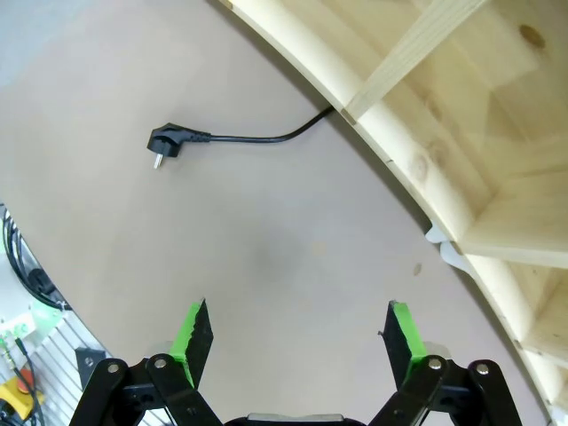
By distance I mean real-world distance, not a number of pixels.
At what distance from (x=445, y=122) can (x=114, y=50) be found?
42.9 centimetres

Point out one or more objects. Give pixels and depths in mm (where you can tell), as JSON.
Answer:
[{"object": "pale wooden shelf", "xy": [426, 133], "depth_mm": 312}, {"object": "thin black power cable", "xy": [258, 138]}, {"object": "tan tabletop", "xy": [267, 231], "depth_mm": 367}]

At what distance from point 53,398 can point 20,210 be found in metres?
0.405

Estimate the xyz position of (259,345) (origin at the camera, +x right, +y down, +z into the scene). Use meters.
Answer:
(-0.030, 0.149, 0.363)

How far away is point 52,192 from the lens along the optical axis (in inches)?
13.39

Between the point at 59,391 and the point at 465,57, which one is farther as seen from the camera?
the point at 59,391

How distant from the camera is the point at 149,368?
0.296 feet

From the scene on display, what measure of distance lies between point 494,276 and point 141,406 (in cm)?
37.4

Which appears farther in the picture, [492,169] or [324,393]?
[324,393]

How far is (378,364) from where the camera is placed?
377 millimetres

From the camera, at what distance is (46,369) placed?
456mm

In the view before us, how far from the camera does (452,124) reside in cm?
31.6

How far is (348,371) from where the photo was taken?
373mm

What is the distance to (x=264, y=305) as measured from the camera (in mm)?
365

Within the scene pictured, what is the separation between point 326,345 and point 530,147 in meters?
0.365

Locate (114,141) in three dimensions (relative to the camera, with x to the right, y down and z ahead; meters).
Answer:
(-0.210, -0.097, 0.350)

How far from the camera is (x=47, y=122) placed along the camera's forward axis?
0.340 m

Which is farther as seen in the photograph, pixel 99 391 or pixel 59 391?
pixel 59 391
